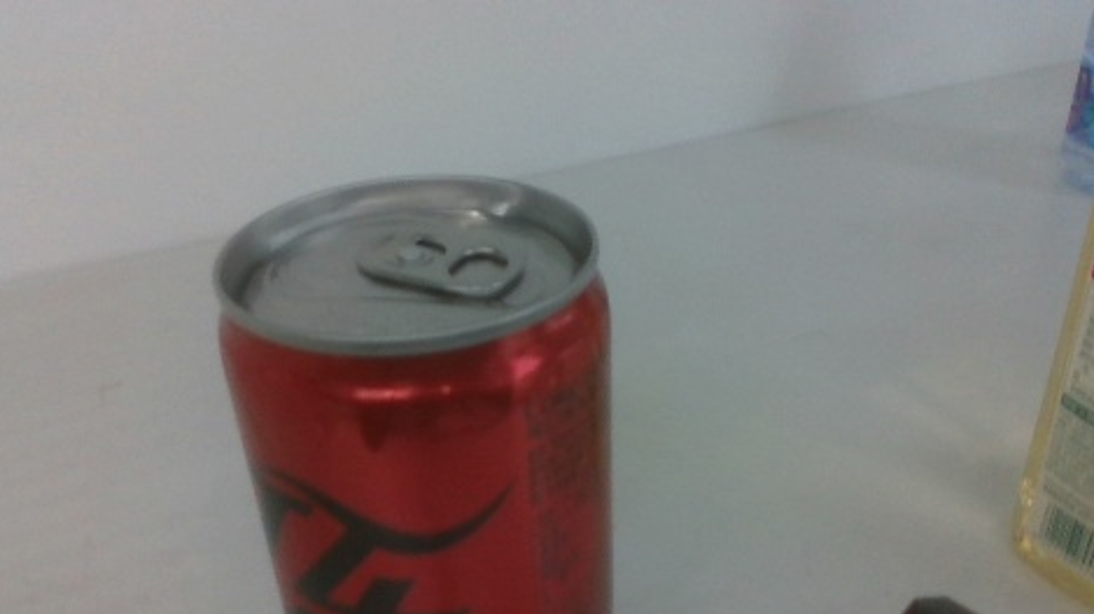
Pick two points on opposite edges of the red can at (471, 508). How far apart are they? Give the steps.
Actual span ≈ 5.2 cm
Opposite edges: (261, 510), (609, 508)
Span in pixels = √((609 − 261)² + (510 − 508)²) = 348 px
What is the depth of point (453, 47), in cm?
53.6
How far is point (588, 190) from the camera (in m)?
0.58
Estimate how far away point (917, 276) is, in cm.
47.1
